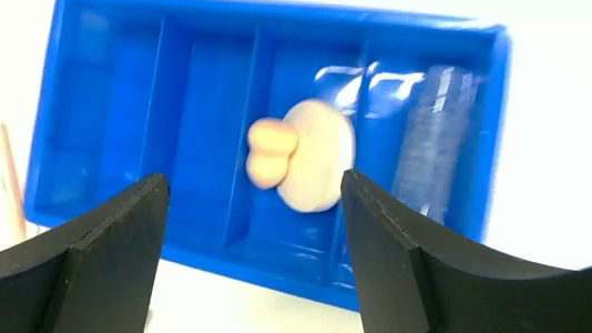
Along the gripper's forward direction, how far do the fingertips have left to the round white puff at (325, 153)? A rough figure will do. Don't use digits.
Eleven centimetres.

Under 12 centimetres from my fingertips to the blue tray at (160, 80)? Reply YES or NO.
NO.

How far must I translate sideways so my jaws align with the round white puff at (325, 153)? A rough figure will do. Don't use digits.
Five centimetres right.

